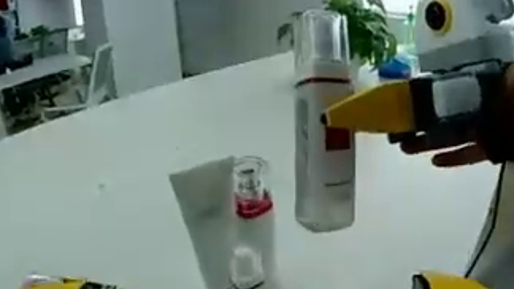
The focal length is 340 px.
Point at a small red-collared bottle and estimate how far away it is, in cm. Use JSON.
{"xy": [253, 194], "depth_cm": 32.2}
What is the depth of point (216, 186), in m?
0.293
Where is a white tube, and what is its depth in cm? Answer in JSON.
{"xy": [205, 223], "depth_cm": 29.5}
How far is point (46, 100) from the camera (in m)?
3.136
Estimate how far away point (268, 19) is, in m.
3.045
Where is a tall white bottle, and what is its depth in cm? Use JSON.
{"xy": [324, 150], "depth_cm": 16.9}
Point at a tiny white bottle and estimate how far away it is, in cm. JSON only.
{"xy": [246, 281], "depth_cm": 27.7}
